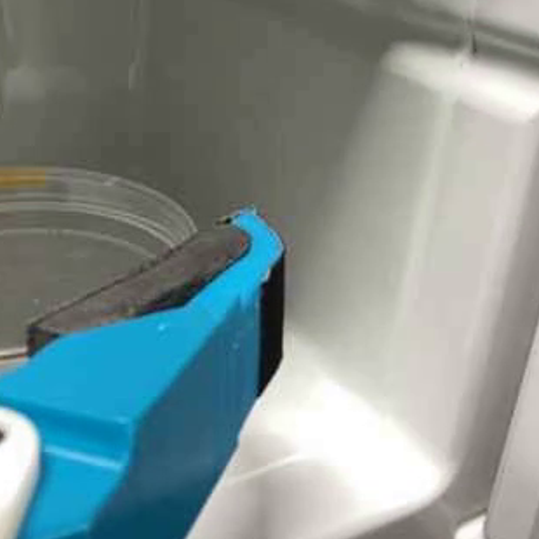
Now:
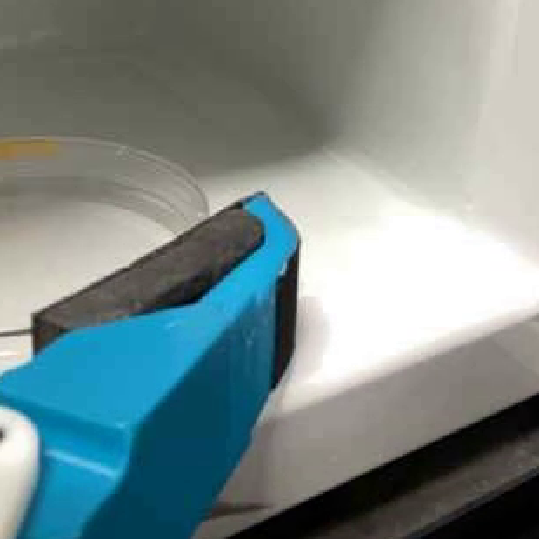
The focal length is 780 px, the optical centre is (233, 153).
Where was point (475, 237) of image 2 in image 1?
[388, 428]
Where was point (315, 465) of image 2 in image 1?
out of view
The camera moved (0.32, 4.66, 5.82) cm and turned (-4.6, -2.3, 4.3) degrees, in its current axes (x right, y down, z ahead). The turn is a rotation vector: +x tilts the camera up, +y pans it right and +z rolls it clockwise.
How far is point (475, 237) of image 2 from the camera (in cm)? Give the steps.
Match in image 1: (388, 428)
Lens distortion: small
Corrected for the turn = (388, 428) rotated by (4.6, 2.3, -4.3) degrees = (434, 348)
Shift in y = 348 - 237 = 111 px
Pixels from centre = 348 - 153 = 195 px
Depth = (focal length · move down - pixels from centre · move ahead) / shift = (780 · 4.66 - 195 · 5.82) / 111 = (3634.8 - 1134.9) / 111 = 2499.9 / 111 = 22.5 cm
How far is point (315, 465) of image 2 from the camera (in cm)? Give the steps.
Match in image 1: out of view, so can't triangulate
Depth by eye ≈ 18.5 cm
